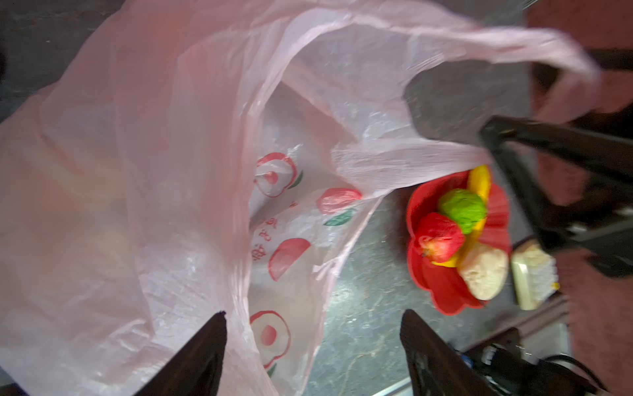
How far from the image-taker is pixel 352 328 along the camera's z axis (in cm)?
35.4

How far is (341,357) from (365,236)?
0.18m

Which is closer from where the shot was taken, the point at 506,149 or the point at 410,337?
the point at 410,337

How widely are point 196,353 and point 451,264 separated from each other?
0.44 meters

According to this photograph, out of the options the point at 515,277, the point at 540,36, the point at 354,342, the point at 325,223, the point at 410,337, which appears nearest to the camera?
the point at 410,337

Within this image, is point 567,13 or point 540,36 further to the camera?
point 567,13

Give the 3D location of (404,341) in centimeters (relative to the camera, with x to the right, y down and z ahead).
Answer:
(3.7, 5.5, 9.1)

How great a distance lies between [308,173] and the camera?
33.1 cm

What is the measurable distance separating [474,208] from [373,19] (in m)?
0.35

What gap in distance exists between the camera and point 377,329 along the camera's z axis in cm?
37.1

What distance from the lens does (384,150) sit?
0.639 ft

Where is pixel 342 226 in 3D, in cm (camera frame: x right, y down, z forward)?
(3.2, 3.1, 25.2)

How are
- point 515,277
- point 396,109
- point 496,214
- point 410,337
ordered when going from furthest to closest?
point 515,277 → point 496,214 → point 396,109 → point 410,337

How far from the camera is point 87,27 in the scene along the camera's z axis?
0.802 ft

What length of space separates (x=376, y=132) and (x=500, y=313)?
0.55 m

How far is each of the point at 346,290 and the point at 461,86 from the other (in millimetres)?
443

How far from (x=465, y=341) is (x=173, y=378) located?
56.2cm

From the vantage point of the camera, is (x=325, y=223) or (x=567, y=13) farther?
(x=567, y=13)

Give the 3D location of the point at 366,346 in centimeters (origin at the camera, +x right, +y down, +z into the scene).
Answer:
(8.5, 22.7, 36.2)

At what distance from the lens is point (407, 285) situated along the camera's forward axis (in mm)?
395

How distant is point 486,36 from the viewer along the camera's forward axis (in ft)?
0.41

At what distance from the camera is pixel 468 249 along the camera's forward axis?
0.39 meters

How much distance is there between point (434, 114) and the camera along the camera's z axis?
16.83 inches
